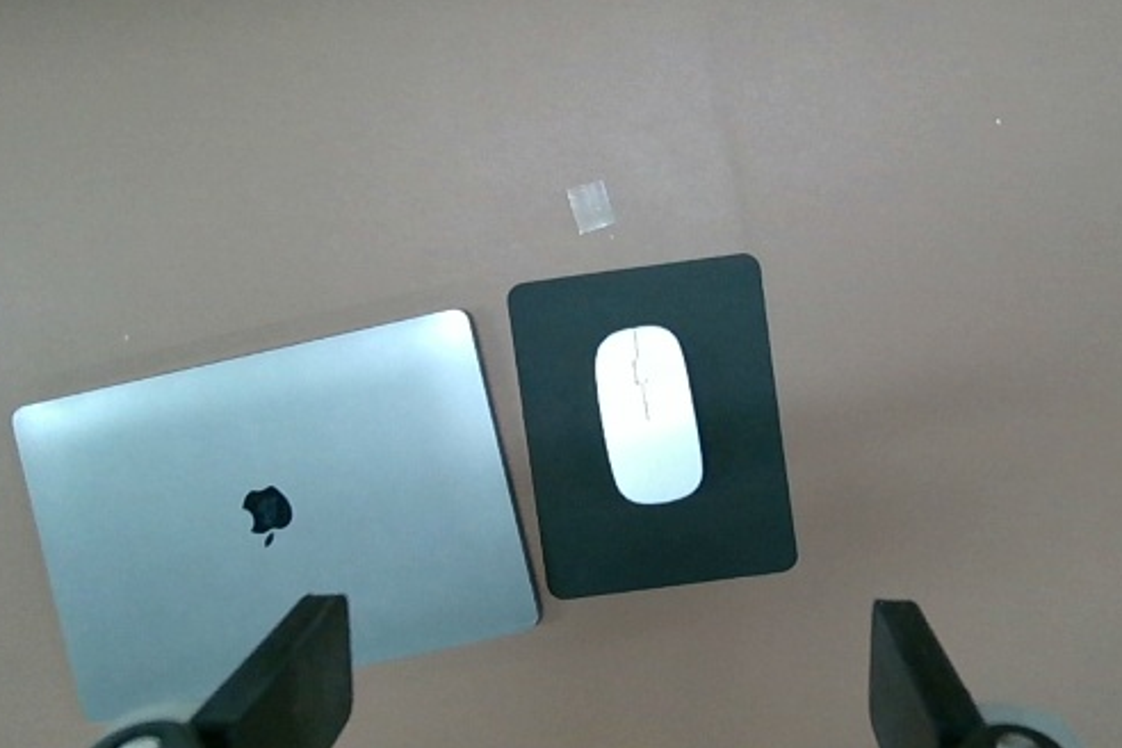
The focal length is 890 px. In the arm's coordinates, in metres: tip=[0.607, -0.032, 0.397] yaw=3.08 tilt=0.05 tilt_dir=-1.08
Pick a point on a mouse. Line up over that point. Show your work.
Mouse: pixel (644, 388)
Spot straight below the gripper: (668, 353)
Error right in the picture: about -0.016 m
Error up in the picture: about -0.021 m
Picture right, in the arm's axes = (cos(yaw), sin(yaw)) = (cos(3.08), sin(3.08)) = (-0.998, 0.062)
Picture up, in the arm's axes = (-sin(yaw), cos(yaw)) = (-0.062, -0.998)
Move = error right * picture right + error up * picture up = -0.016 * (-0.998, 0.062) + (-0.021) * (-0.062, -0.998) = (0.017, 0.020) m
Target = tip + move = (0.607, -0.032) + (0.017, 0.020) = (0.624, -0.012) m
Length of the move = sqrt(0.017^2 + 0.020^2) = 0.026 m
Lined up already (within 0.02 m)? 0.026 >= 0.02, so no
